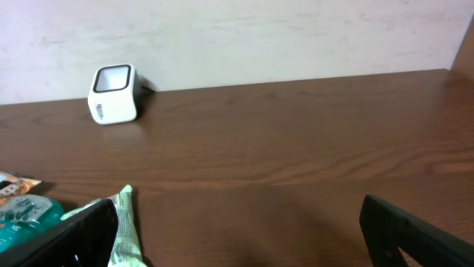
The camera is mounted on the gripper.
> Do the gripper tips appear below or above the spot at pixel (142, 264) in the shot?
Above.
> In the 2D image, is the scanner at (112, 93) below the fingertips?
No.
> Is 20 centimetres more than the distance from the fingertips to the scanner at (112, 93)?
No.
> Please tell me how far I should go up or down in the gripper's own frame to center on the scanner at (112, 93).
Down by 4.9 centimetres.
